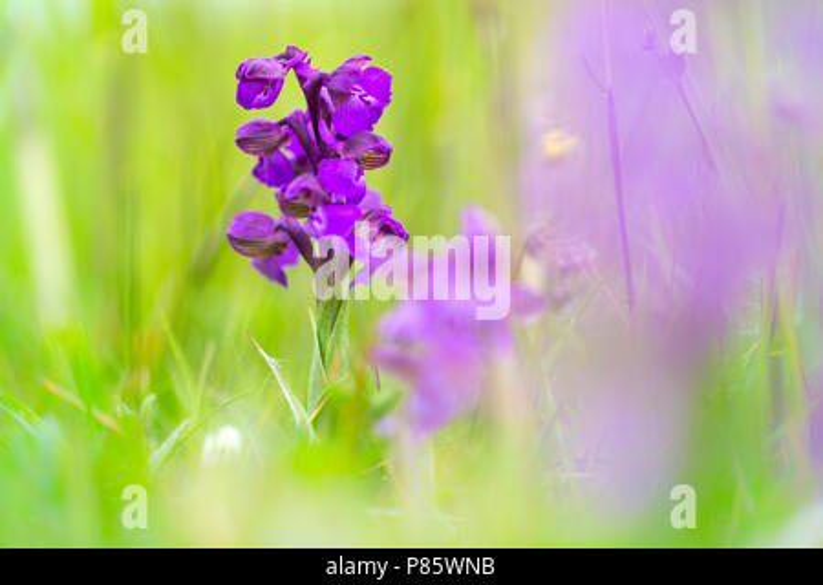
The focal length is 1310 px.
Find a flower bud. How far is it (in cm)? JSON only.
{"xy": [256, 234], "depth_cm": 34.5}
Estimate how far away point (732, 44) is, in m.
0.376
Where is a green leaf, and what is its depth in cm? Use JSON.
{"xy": [326, 346], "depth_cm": 33.5}
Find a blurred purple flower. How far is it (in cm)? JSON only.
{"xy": [448, 344], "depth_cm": 27.3}
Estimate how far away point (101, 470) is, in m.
0.300
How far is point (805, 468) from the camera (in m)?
0.300
